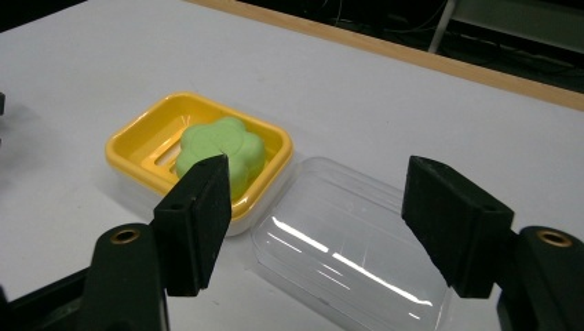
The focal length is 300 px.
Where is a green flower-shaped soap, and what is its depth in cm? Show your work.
Pixel: (222, 148)
Endpoints: (182, 136), (261, 170)
Span in pixels = √((261 − 182)² + (170 − 136)²) = 86 px
True span ≈ 6.3 cm
Distance = focal length × true span ÷ span in pixels = 300 × 6.3 ÷ 86 = 22.0 cm
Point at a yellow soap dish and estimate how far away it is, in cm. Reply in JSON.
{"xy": [130, 148], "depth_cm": 24.1}
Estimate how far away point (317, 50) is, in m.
0.39
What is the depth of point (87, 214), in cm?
22.8
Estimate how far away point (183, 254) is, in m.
0.07
